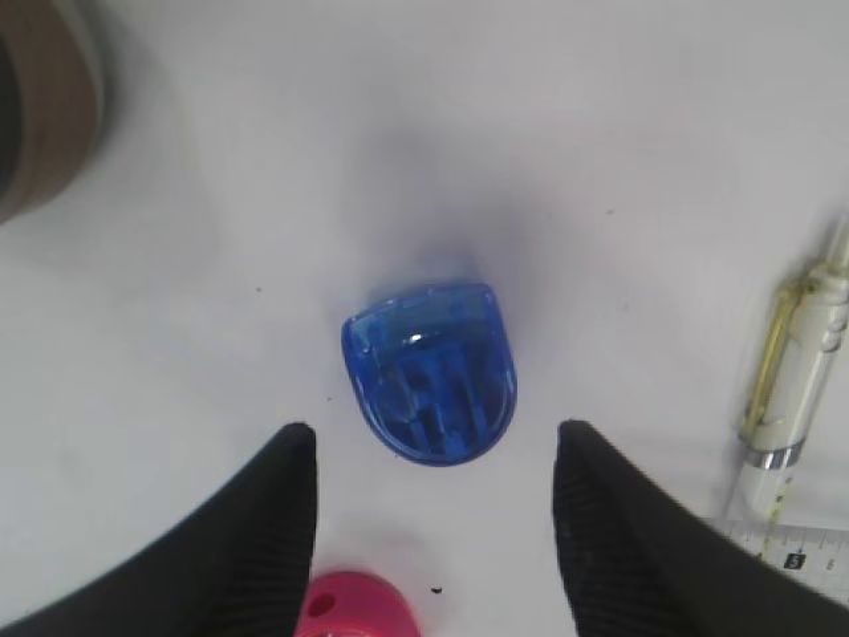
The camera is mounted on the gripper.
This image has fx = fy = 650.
gap fingertips the blue pencil sharpener at (429, 361) ... 1.1 inches
